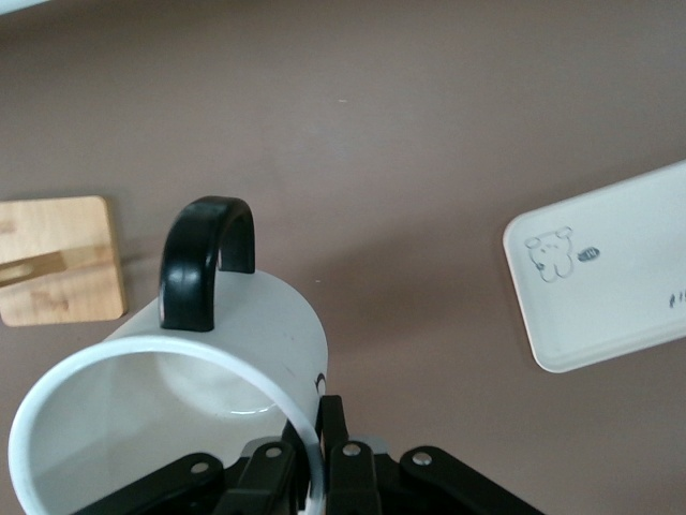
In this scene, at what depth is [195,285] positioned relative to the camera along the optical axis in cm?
11.1

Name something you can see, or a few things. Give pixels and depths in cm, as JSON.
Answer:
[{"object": "cup", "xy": [173, 418], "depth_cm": 17.5}]

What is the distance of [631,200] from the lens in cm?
51.4

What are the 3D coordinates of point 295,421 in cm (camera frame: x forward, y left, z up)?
(12.4, 1.5, -4.7)

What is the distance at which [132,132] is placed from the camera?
507mm

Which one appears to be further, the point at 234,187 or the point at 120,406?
the point at 234,187

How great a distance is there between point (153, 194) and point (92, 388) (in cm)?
43.2

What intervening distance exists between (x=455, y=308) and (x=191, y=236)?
1.542ft

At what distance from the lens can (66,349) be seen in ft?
1.829

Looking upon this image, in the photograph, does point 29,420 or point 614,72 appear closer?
point 29,420

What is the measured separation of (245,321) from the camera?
0.425ft

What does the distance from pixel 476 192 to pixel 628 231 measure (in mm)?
201

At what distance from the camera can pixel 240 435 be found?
0.180 m

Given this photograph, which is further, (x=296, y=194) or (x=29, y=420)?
(x=296, y=194)

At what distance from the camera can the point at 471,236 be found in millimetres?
525

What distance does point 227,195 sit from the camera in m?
0.519

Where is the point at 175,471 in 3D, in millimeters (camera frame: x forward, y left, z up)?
(107, 45, -55)

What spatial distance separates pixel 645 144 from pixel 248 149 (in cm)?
48.7
